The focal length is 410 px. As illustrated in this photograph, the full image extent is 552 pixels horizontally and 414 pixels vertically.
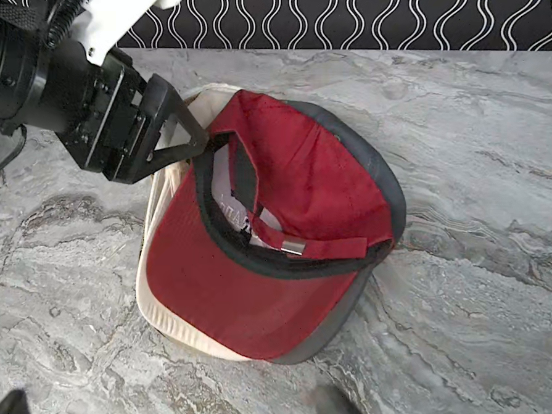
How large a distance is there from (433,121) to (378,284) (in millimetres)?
242

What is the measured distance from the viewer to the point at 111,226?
1.652 ft

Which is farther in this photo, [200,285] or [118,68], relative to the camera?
[200,285]

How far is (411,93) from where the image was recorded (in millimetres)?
630

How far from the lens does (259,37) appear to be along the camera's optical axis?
69.1 cm

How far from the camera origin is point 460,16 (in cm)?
65.0

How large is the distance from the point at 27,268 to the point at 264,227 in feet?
1.002

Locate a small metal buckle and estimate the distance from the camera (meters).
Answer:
(295, 248), 0.412 meters

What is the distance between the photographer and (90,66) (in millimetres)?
242

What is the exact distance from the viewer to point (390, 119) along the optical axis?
605 mm

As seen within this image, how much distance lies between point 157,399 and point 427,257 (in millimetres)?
312

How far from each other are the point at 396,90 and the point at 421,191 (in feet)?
0.548

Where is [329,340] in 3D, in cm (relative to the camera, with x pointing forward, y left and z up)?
(40.8, -4.1, -11.2)

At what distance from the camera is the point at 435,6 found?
0.641 metres

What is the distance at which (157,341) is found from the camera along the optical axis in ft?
1.412

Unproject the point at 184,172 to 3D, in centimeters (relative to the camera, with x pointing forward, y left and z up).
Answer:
(38.8, 9.1, 3.1)

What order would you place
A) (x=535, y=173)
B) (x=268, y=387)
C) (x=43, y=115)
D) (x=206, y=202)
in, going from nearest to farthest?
(x=43, y=115), (x=206, y=202), (x=268, y=387), (x=535, y=173)

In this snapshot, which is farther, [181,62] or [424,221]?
[181,62]
